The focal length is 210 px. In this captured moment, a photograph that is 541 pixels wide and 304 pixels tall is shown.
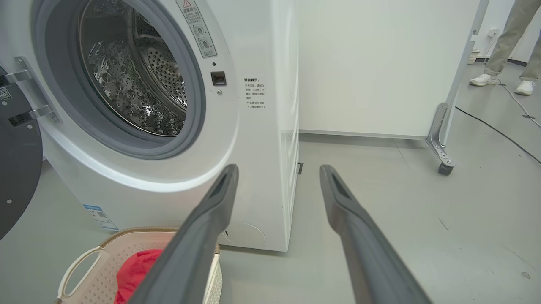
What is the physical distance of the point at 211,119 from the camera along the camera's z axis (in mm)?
348

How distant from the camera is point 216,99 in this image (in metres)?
0.33

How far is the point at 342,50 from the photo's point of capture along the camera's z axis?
71.5cm

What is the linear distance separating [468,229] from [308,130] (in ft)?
2.04

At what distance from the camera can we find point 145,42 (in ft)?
2.04

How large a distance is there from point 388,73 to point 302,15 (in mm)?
363

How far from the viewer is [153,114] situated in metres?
0.63

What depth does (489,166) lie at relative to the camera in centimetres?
75.7

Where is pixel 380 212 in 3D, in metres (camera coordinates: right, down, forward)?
(0.346, 0.184, 0.630)

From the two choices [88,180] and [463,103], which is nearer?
[88,180]

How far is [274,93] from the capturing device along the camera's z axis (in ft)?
0.94

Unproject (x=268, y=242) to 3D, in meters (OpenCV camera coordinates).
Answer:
(0.002, 0.216, 0.494)

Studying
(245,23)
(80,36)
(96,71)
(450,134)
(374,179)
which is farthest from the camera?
(450,134)

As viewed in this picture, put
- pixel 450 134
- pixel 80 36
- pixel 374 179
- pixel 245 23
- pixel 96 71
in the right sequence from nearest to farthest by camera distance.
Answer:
pixel 245 23 → pixel 80 36 → pixel 96 71 → pixel 374 179 → pixel 450 134

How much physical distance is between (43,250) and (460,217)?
4.066 ft

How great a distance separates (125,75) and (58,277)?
0.57 metres

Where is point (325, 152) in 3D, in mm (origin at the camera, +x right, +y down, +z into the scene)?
(253, -1, 905)

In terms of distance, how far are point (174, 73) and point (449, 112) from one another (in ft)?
3.29

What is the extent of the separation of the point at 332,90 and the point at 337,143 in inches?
10.24

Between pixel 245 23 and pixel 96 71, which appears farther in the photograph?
pixel 96 71

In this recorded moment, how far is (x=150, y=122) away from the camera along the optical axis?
0.61 m

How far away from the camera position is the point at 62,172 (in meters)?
0.48

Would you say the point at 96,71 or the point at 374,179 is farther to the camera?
the point at 374,179
